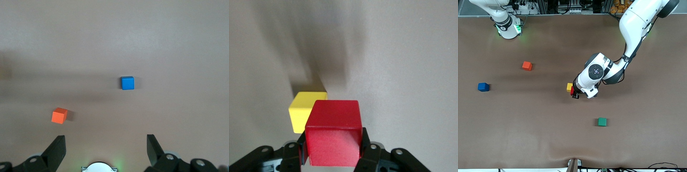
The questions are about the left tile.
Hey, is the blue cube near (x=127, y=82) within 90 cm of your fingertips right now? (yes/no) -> Yes
